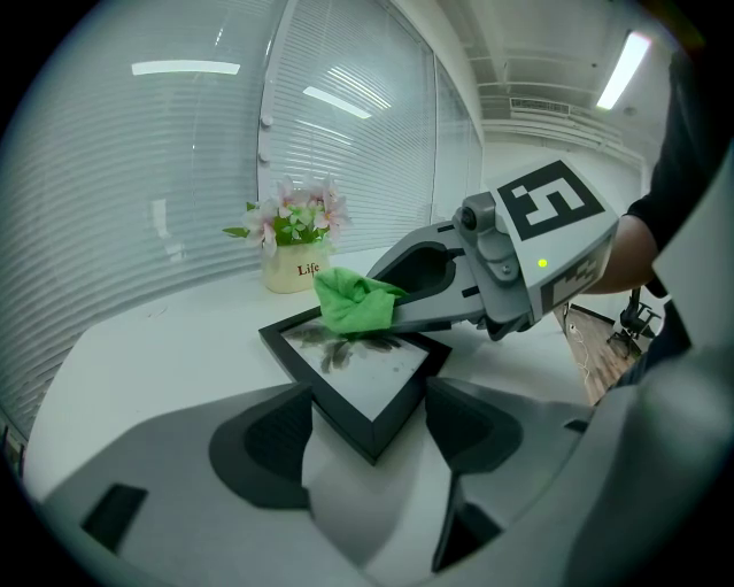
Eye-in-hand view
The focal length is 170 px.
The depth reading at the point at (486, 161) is 1976 mm.
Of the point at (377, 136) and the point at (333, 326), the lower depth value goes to the point at (333, 326).
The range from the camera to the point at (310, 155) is 405 mm.
